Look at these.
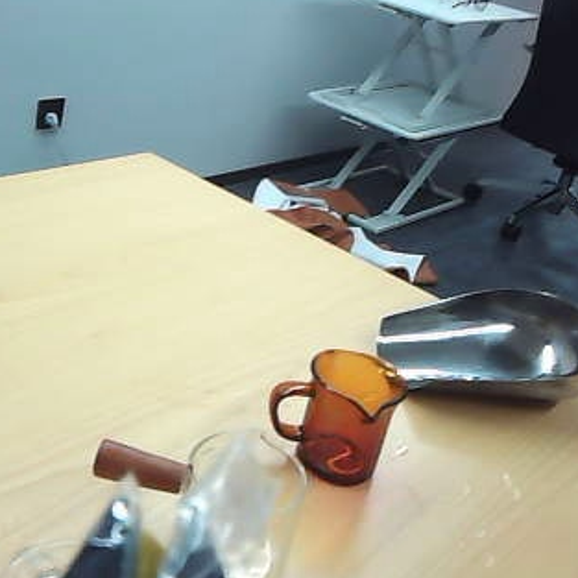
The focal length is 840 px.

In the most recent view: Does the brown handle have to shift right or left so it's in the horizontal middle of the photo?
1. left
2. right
2
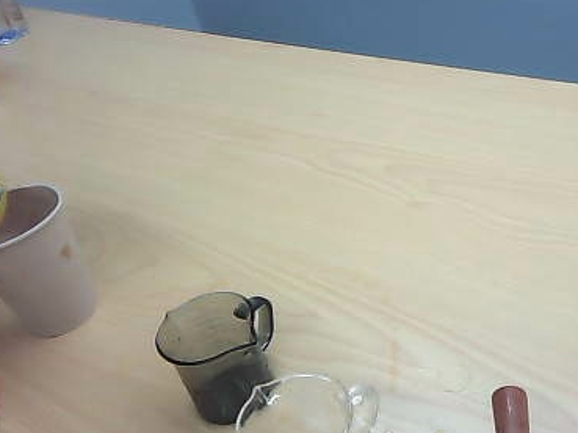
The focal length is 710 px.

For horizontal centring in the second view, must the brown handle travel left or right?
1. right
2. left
2
